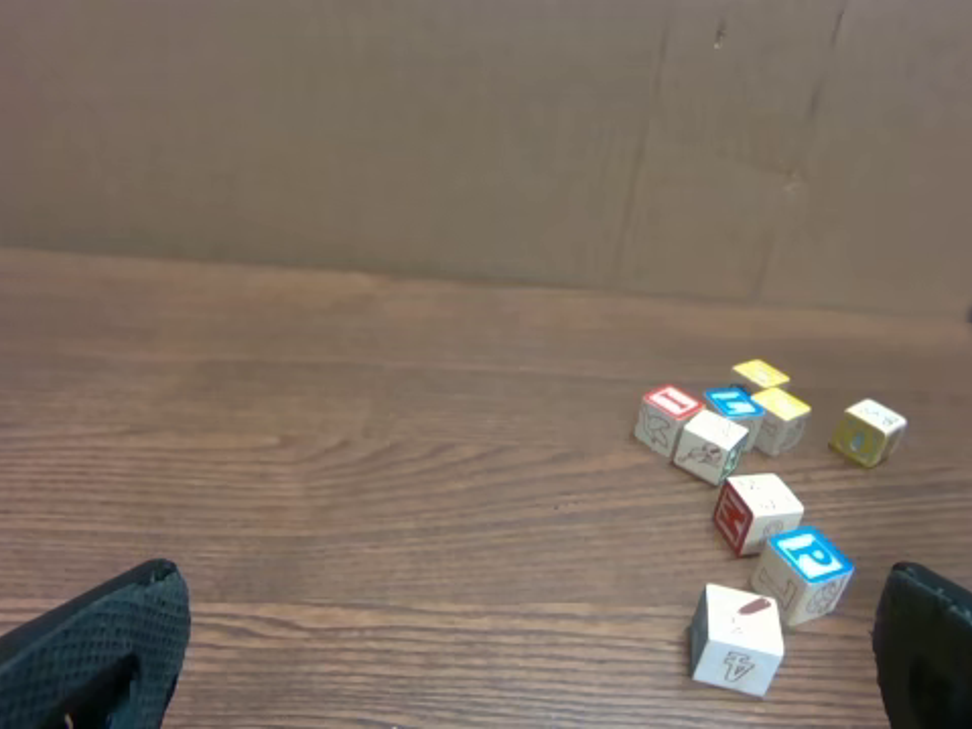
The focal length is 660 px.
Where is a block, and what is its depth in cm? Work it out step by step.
Pixel: (737, 648)
Edges: (724, 688), (748, 593)
Size in the image = sqrt((748 - 724)^2 + (688 - 593)^2) = 98 px
Actual size: about 4.0 cm
Depth = focal length * actual size / size in the image = 660 * 4.0 / 98 = 26.9 cm
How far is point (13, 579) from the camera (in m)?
0.279
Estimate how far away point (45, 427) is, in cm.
36.7
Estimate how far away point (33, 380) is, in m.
0.403
